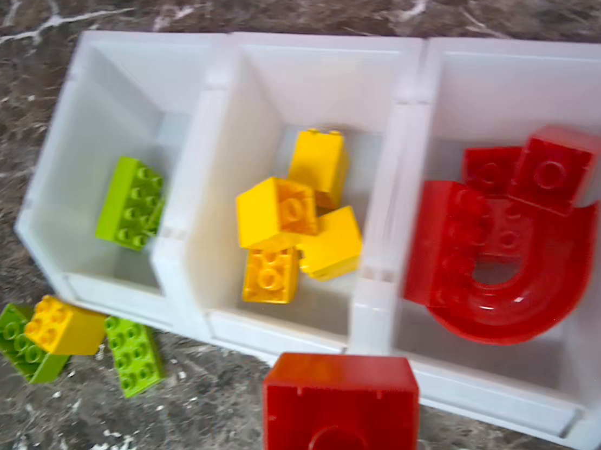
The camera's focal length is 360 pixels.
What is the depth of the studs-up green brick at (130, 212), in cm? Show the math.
Physical span ~ 6.2 cm
Opposite edges: (120, 245), (147, 166)
Span in the image = sqrt((147 - 120)**2 + (245 - 166)**2) = 83 px
Distance from the camera = focal length * physical span / span in the image = 360 * 6.2 / 83 = 26.9 cm
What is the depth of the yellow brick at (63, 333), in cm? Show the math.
Physical span ~ 3.5 cm
Opposite edges: (57, 353), (73, 305)
Span in the image = sqrt((73 - 57)**2 + (353 - 305)**2) = 51 px
Distance from the camera = focal length * physical span / span in the image = 360 * 3.5 / 51 = 24.7 cm
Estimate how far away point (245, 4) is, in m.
0.330
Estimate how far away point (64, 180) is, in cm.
25.4
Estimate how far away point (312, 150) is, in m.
0.246
